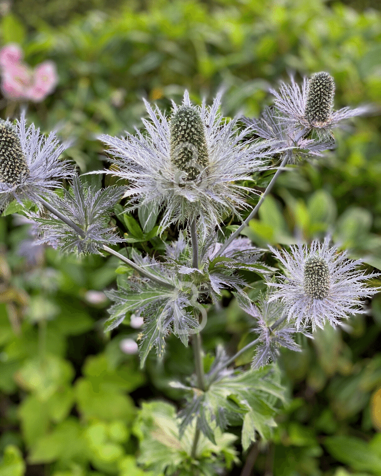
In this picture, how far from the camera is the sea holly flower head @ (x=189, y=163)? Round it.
Its depth is about 30 cm.
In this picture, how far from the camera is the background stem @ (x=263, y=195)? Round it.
Its depth is about 32 cm.
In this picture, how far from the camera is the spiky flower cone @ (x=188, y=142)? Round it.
Its depth is about 30 cm.
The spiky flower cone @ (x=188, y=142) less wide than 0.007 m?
no
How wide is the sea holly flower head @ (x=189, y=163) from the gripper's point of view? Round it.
Best guess: 8 cm.
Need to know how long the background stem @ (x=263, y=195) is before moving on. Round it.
Around 8 cm long.
